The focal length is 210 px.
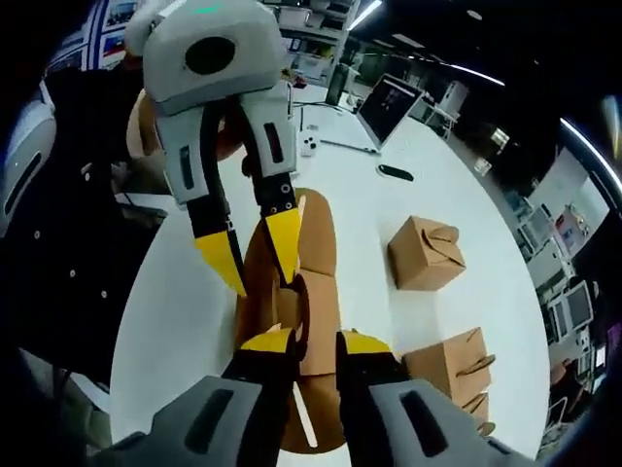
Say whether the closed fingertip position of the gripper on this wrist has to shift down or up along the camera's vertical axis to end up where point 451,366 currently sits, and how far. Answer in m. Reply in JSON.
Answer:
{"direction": "down", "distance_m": 0.096}

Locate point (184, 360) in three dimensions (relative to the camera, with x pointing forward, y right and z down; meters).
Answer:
(0.175, -0.158, 0.152)

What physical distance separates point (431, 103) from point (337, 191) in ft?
19.675

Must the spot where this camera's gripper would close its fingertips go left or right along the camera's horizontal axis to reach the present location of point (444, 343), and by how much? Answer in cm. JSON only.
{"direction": "right", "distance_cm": 13.8}

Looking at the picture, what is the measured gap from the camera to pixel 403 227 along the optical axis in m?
0.323

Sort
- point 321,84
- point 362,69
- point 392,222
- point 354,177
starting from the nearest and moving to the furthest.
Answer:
point 392,222 → point 354,177 → point 321,84 → point 362,69

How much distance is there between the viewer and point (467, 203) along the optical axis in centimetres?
60.8

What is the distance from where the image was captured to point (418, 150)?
0.783 meters

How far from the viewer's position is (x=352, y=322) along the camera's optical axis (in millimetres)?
263

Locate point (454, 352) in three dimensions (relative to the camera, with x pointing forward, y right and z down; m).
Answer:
(0.171, 0.164, 0.140)

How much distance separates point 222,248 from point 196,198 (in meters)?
0.033

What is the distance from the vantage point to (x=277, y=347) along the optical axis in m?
0.085

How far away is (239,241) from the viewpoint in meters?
0.299

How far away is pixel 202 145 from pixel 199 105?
0.026 m

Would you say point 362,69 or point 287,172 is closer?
point 287,172

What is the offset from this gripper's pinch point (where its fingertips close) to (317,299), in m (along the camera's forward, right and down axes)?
(0.025, -0.010, -0.006)

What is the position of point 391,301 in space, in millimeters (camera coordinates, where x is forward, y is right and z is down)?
(296, 119, 105)

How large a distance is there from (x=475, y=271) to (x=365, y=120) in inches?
25.77

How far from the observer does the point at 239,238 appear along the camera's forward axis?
0.990 feet

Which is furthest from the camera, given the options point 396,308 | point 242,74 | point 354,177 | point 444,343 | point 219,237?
point 354,177

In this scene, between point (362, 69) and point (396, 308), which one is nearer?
point (396, 308)

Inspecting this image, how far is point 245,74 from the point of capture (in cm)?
7.7

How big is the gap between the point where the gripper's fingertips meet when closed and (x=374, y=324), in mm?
174

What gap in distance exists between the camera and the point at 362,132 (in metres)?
0.676

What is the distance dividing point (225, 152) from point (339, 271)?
9.24 inches

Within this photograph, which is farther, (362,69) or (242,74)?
(362,69)

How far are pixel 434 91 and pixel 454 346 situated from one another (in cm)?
627.5
